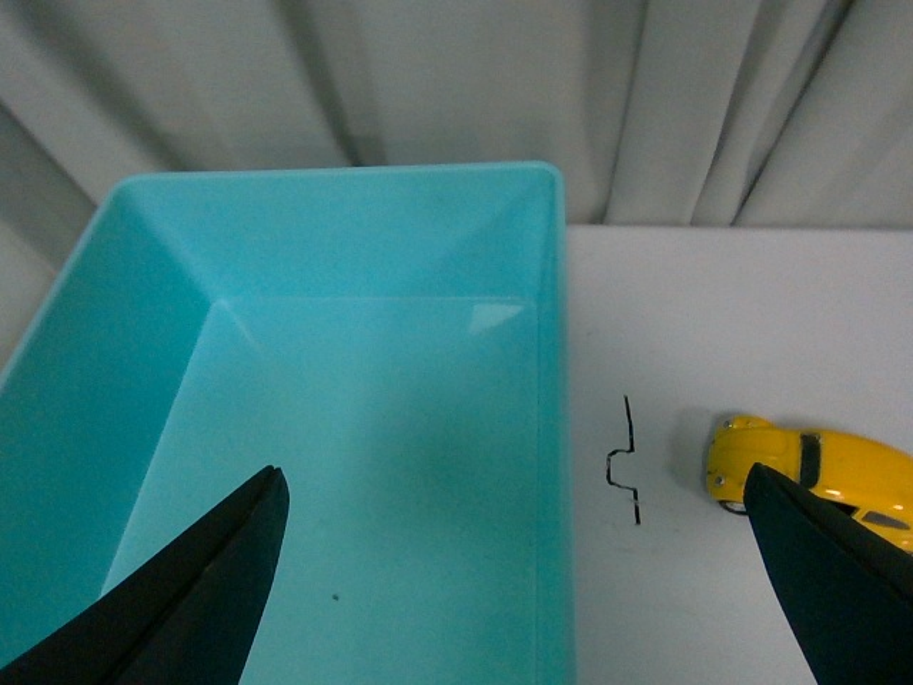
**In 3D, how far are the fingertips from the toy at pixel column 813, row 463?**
8.7 inches

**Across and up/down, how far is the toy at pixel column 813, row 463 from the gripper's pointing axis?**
right 6.1 inches and down 4.1 inches

